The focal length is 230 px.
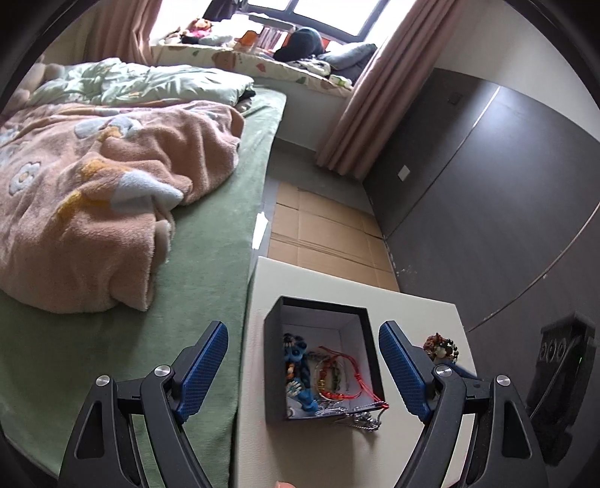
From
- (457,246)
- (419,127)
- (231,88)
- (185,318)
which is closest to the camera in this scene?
(185,318)

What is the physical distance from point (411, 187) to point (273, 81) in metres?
1.130

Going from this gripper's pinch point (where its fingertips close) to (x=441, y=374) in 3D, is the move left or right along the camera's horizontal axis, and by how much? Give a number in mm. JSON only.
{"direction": "right", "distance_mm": 54}

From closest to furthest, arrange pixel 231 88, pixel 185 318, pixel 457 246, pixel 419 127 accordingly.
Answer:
pixel 185 318 → pixel 231 88 → pixel 457 246 → pixel 419 127

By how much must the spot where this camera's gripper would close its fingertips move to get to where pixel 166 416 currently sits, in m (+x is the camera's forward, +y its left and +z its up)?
(-0.081, 0.041, -0.013)

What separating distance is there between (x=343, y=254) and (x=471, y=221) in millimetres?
628

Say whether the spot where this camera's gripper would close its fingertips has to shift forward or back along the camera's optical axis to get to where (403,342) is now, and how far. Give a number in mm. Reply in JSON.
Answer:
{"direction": "back", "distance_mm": 37}

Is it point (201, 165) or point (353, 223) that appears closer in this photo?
point (201, 165)

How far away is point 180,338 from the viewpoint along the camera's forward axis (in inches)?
7.97

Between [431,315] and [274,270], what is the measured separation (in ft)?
1.003

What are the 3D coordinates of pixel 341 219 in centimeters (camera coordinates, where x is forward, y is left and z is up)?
(130.5, -22.9, 23.8)

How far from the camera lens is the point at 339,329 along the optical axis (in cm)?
28.1

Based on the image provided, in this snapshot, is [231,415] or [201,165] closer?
[231,415]

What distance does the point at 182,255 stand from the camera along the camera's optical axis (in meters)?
0.263

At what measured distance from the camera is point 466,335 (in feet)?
2.181

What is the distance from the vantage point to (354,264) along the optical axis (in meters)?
1.098

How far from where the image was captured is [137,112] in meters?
0.288

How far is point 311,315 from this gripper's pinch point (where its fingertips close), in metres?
0.121

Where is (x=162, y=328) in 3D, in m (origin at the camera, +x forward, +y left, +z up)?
(0.200, 0.143, -0.069)

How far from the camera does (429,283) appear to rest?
92.4 centimetres

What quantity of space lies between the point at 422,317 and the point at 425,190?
0.953 metres

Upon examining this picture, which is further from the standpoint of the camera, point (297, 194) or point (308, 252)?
point (297, 194)

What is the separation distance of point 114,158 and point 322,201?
48.18 inches

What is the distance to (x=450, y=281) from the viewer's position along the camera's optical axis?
31.95 inches

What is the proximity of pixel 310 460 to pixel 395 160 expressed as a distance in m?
1.630

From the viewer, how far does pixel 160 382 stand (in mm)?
63

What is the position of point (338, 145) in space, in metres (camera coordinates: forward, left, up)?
(1.433, -0.252, 0.794)
